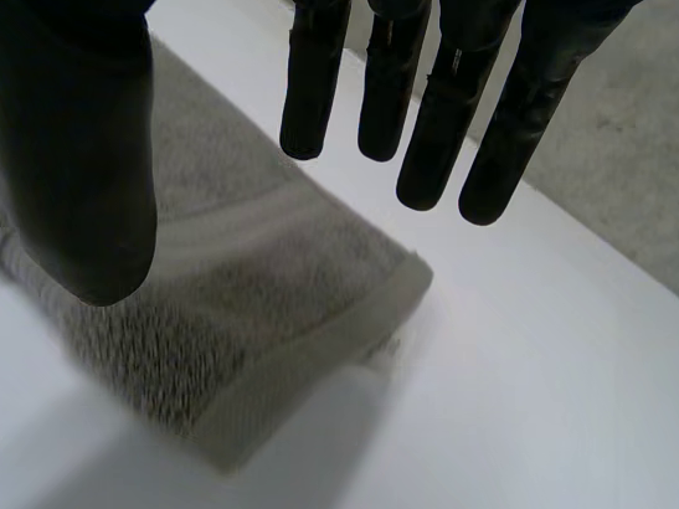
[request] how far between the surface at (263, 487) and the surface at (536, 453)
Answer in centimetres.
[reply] 15.5 centimetres
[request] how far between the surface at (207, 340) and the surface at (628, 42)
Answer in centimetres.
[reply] 58.4 centimetres
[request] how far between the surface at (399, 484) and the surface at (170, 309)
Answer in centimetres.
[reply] 11.9 centimetres
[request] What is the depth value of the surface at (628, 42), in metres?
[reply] Around 0.558 metres.
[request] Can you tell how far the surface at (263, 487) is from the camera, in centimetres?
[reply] Its depth is about 17.1 centimetres.
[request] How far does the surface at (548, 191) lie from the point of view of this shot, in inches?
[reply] 25.3 inches from the camera.
